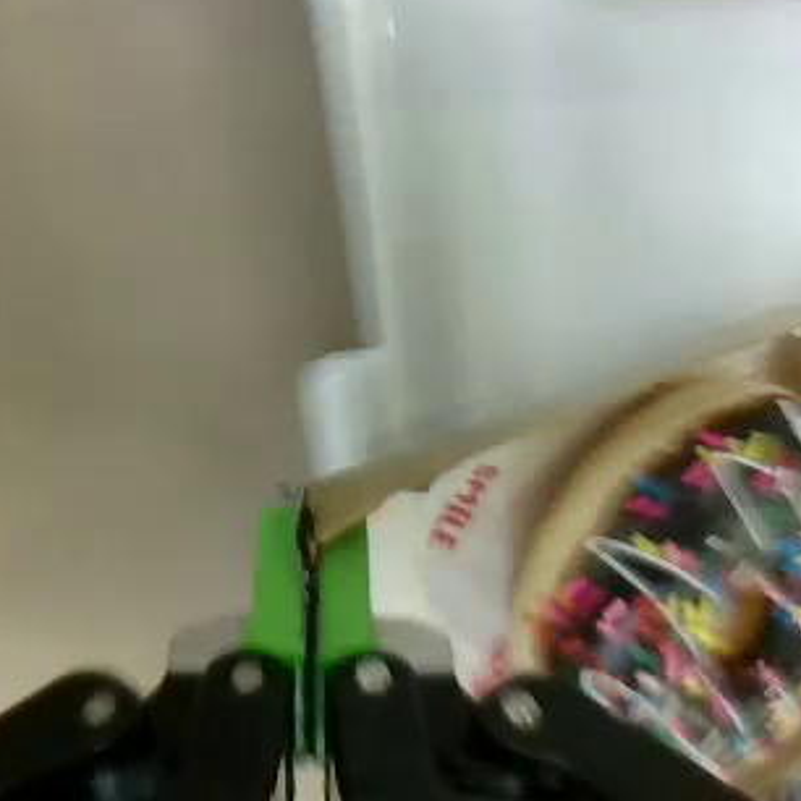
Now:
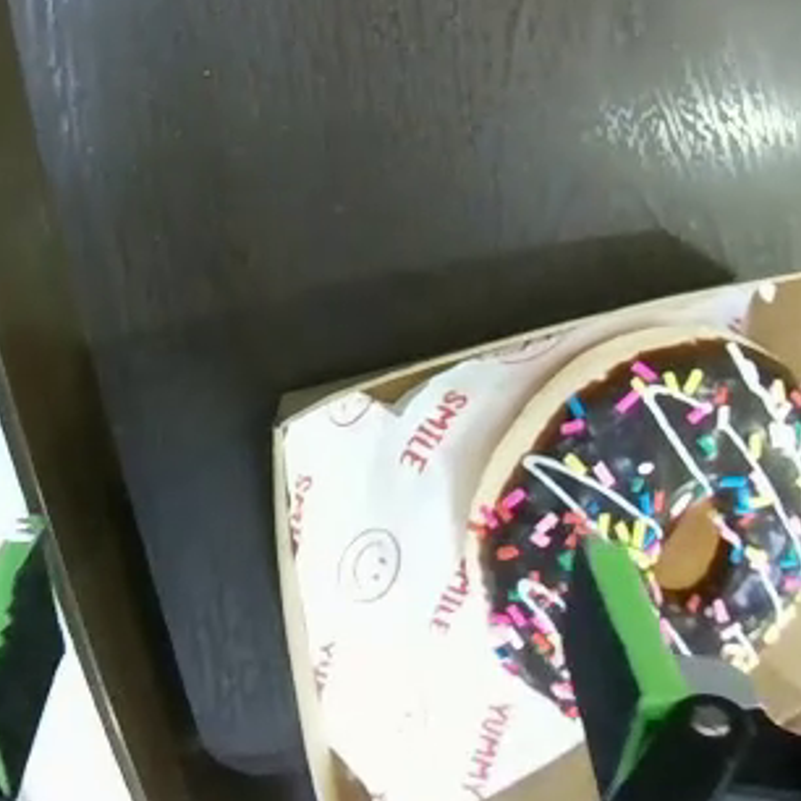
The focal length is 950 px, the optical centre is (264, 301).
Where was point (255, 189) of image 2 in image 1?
out of view
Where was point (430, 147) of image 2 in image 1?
out of view
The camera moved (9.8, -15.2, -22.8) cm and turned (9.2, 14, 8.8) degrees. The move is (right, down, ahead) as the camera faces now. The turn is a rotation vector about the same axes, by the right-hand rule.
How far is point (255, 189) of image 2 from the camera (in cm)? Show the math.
In image 1: out of view, so can't triangulate
Depth: about 19.4 cm
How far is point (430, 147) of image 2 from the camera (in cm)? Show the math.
In image 1: out of view, so can't triangulate
Depth: about 20.3 cm
